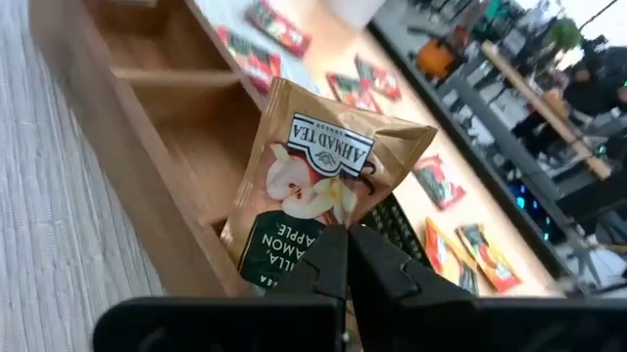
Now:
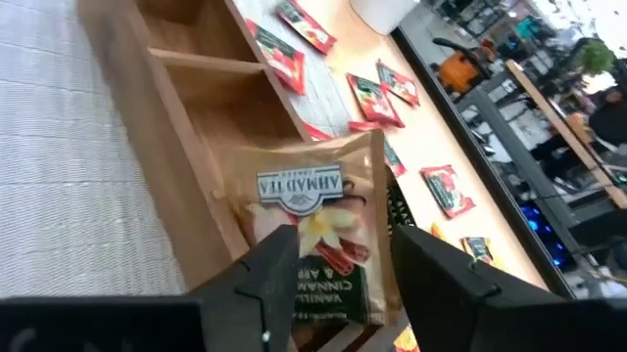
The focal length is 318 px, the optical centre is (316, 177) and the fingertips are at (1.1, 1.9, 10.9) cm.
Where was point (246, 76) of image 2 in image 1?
[221, 88]
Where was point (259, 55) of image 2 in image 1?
[232, 63]
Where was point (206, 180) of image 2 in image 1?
[187, 207]
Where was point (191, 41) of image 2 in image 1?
[160, 56]
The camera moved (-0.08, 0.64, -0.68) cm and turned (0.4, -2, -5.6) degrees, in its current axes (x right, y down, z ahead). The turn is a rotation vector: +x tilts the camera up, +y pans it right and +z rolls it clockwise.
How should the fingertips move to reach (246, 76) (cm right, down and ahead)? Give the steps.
Match in image 1: (221, 88)
Lens distortion: small
Corrected for the turn = (221, 88) rotated by (-0.4, 2, 5.6) degrees = (242, 83)
Disparity in y = 83 - 76 = 7 px, too small to triangulate
Estimated depth ≈ 19.1 cm
Right of the camera = (x - centre x) * depth / focal length = (246 - 316) * 19.1 / 318 = -4.2 cm
Down from the camera = (y - centre y) * depth / focal length = (76 - 177) * 19.1 / 318 = -6.1 cm
From the fingertips = (right, down, depth) - fingertips = (-4.2, -6.1, 19.1) - (1.1, 1.9, 10.9) = (-5.3, -8.0, 8.2) cm
Between the fingers? no
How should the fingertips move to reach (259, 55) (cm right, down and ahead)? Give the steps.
Match in image 1: (232, 63)
Lens distortion: small
Corrected for the turn = (232, 63) rotated by (-0.4, 2, 5.6) degrees = (255, 59)
Disparity in x = 255 - 259 = -4 px, too small to triangulate
Estimated depth ≈ 19.7 cm
Right of the camera = (x - centre x) * depth / focal length = (259 - 316) * 19.7 / 318 = -3.5 cm
Down from the camera = (y - centre y) * depth / focal length = (55 - 177) * 19.7 / 318 = -7.6 cm
From the fingertips = (right, down, depth) - fingertips = (-3.5, -7.6, 19.7) - (1.1, 1.9, 10.9) = (-4.6, -9.5, 8.8) cm
Between the fingers? no
